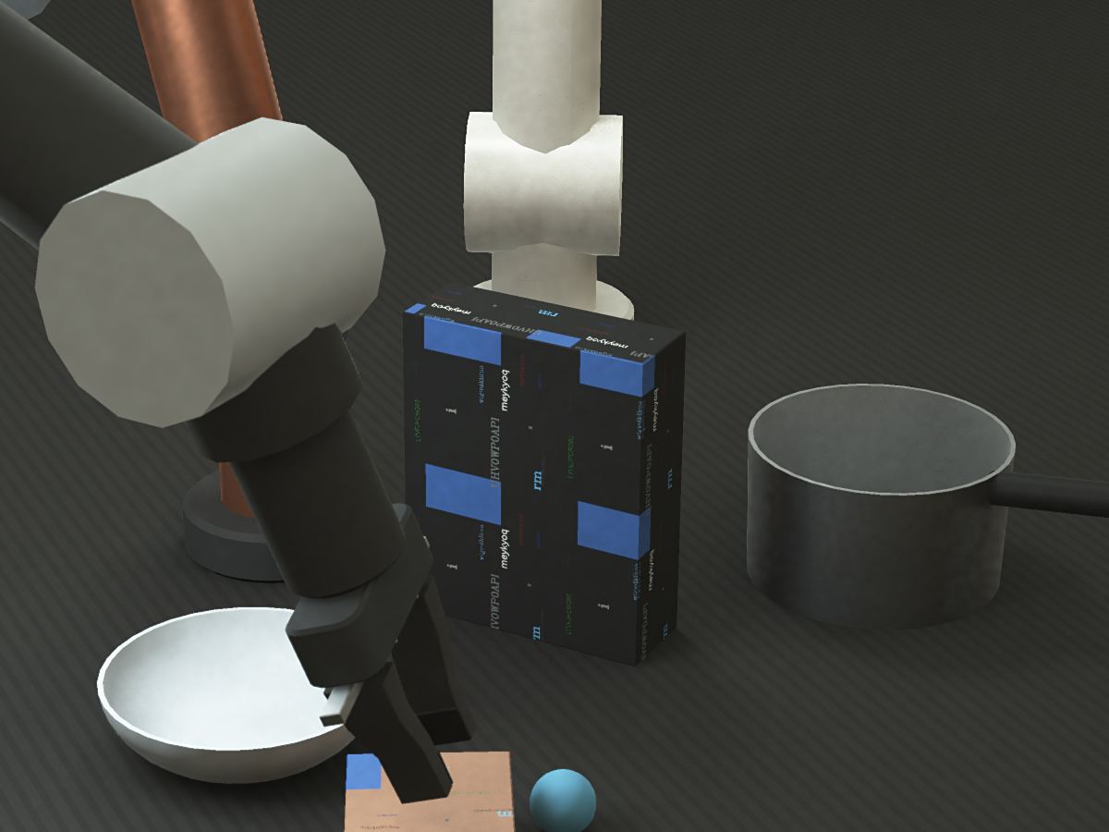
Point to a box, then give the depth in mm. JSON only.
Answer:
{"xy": [546, 467], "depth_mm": 1626}

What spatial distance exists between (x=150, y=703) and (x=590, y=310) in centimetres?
61.7

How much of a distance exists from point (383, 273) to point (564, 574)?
2.134 ft

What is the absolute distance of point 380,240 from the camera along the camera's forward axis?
1119 mm

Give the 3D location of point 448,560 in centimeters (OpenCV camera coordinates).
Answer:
(-6.6, 9.0, 168.8)

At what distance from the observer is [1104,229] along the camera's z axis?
235.5 cm

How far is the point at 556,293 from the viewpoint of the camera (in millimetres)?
2047

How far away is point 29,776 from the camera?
5.015 ft

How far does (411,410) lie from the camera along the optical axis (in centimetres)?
165.9

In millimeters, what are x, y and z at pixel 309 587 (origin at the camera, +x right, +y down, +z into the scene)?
(-103, 72, 1142)

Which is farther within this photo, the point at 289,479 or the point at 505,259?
the point at 505,259

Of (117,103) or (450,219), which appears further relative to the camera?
(450,219)

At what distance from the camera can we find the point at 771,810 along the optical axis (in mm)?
1504

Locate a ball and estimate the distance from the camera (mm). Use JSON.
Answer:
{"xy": [563, 801], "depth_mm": 1457}

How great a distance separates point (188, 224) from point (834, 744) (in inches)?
26.30

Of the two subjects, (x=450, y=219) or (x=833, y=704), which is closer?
(x=833, y=704)

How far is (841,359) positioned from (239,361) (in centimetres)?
109.3

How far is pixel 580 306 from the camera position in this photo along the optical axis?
206.2 centimetres

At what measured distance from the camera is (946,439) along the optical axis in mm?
1799
